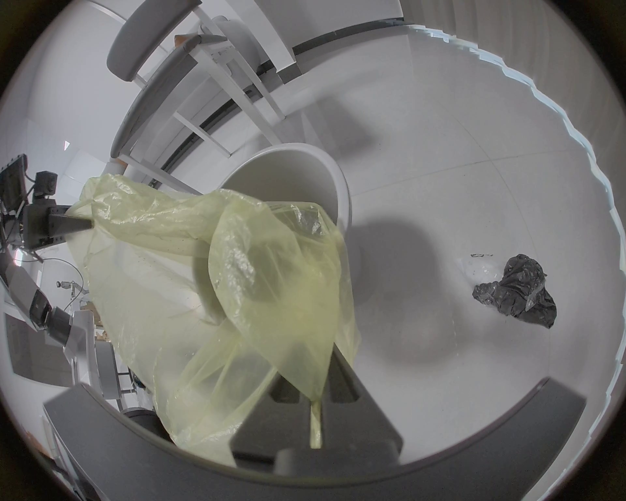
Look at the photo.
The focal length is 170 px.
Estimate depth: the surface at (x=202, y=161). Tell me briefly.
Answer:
Roughly 35.7 inches.
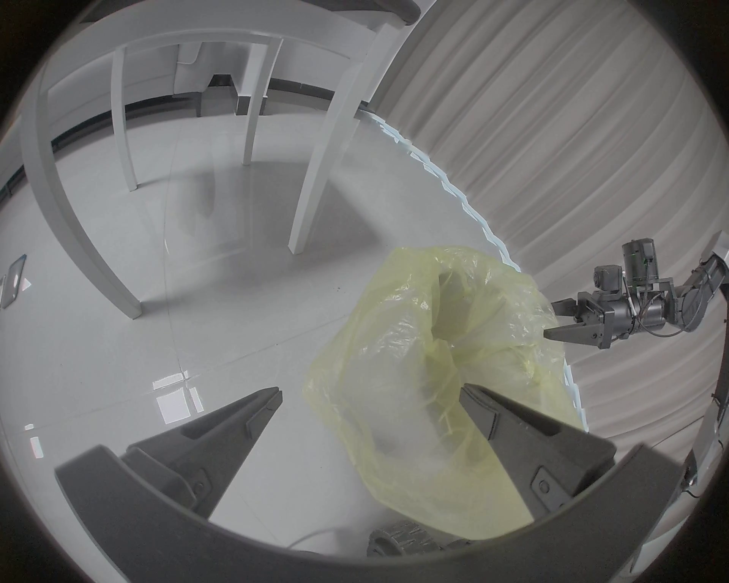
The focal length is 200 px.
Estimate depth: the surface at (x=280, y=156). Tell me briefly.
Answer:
Roughly 22.0 inches.
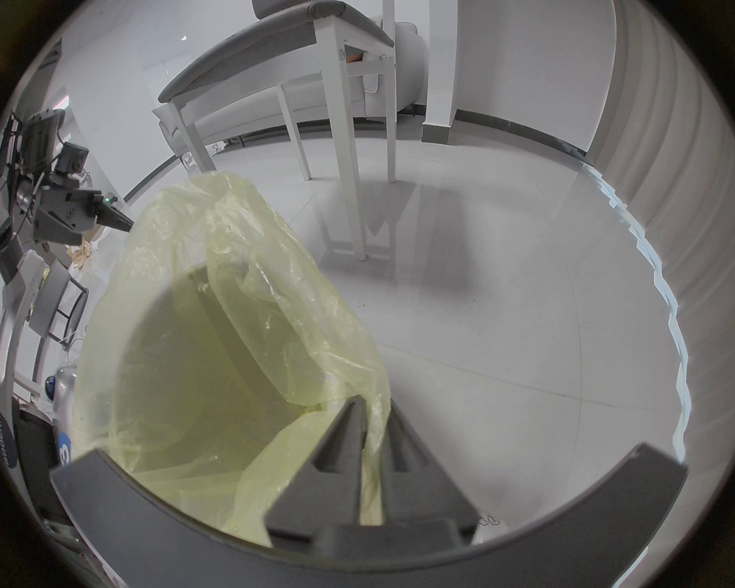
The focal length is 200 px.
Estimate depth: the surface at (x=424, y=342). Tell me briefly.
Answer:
Roughly 13.3 inches.
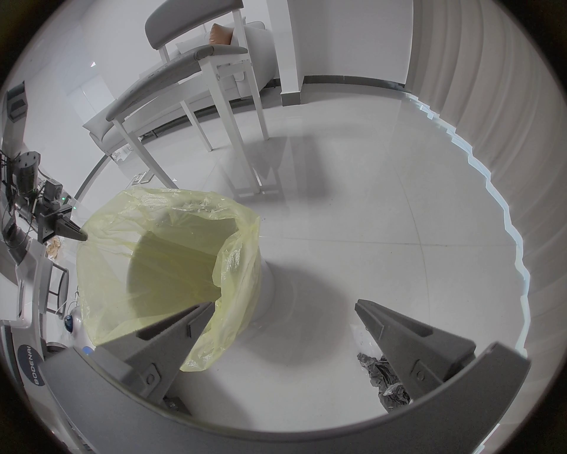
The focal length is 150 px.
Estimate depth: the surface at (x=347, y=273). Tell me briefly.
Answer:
Roughly 14.1 inches.
